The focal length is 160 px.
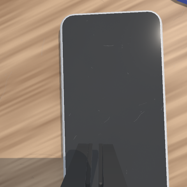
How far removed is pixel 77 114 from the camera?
0.382 ft

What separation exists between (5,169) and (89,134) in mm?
71

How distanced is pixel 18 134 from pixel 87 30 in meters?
0.093

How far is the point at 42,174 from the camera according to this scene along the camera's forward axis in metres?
0.126

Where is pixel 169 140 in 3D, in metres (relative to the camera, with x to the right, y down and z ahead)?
(0.056, 0.035, 0.119)

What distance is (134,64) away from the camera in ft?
0.375

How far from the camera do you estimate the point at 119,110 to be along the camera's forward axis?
11.4 cm

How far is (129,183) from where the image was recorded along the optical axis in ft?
0.368

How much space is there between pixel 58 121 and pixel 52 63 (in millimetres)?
45

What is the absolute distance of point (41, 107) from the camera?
127mm

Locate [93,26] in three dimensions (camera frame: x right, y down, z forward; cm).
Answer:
(0.0, -4.8, 11.7)

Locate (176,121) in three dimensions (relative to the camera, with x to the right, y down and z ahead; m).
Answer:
(0.062, 0.021, 0.119)

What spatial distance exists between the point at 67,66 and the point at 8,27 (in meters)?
0.059

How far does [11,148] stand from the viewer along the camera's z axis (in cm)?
12.8

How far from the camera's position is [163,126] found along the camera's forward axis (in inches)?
4.39

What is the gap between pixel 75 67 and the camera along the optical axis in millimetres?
118
